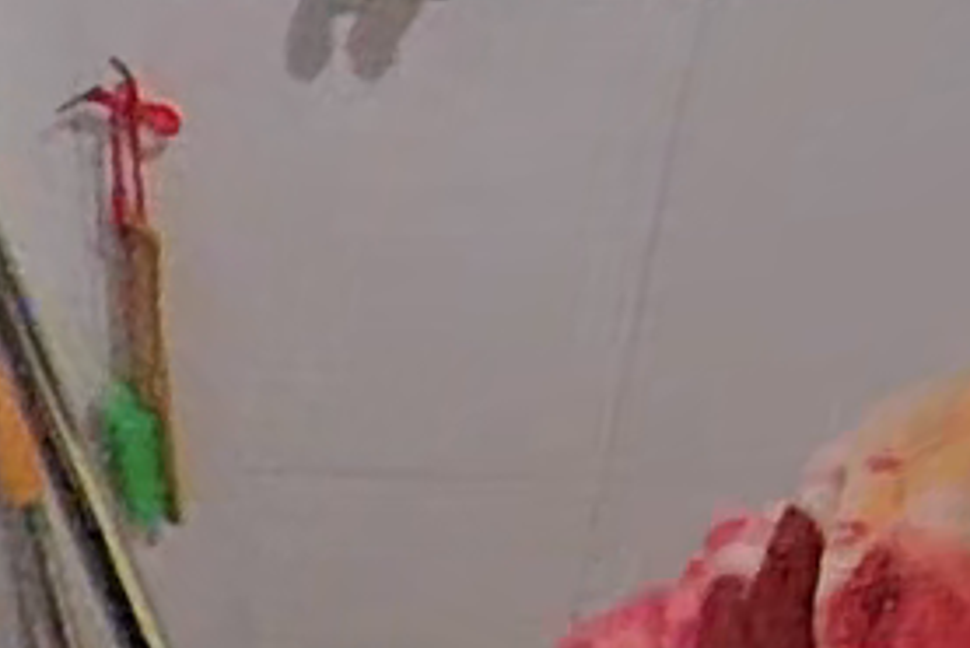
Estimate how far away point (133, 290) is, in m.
0.950
